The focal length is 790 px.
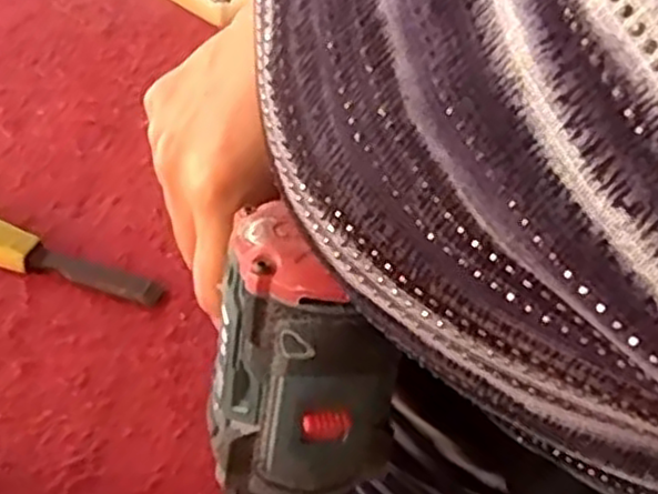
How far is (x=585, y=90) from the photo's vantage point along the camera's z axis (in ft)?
0.362

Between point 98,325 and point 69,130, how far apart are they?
18.6cm

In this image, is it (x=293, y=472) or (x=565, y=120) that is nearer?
(x=565, y=120)

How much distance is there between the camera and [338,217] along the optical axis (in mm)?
157

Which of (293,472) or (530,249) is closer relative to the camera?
(530,249)

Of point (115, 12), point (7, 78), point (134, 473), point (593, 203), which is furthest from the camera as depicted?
point (115, 12)

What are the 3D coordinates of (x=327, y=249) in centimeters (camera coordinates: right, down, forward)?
(0.0, 0.0, 16.8)

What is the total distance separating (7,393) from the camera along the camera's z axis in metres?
0.410

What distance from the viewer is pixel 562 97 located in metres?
0.113

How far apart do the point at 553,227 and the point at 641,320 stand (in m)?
0.018

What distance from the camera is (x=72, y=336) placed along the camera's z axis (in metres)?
0.440

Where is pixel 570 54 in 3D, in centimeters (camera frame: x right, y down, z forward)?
(3.4, -2.7, 11.2)

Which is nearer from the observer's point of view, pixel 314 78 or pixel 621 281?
pixel 621 281

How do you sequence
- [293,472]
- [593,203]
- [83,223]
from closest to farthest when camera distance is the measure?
[593,203] → [293,472] → [83,223]

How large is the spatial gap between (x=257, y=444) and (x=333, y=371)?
1.56 inches

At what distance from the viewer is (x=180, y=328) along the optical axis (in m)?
0.451

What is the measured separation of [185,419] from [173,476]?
33mm

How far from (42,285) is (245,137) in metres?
0.256

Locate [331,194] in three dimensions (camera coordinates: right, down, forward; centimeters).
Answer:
(0.0, -1.0, 15.7)

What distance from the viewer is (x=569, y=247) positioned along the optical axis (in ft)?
0.380

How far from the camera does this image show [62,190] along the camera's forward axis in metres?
0.520

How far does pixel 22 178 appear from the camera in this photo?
525mm
